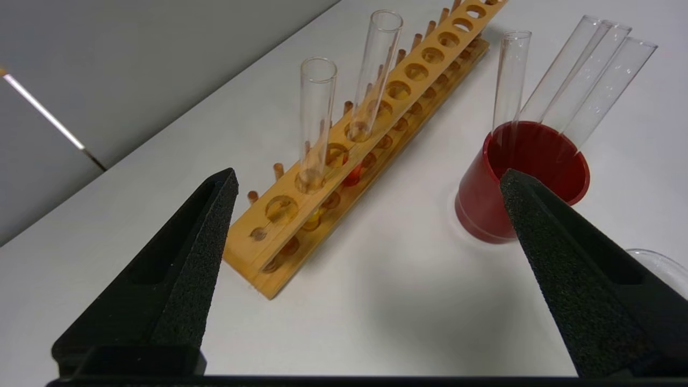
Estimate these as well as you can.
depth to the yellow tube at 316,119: 18.7 centimeters
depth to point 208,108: 39.2 centimeters
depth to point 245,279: 29.7 centimeters
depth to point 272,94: 40.7 centimeters
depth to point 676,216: 34.5 centimeters
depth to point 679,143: 39.0 centimeters
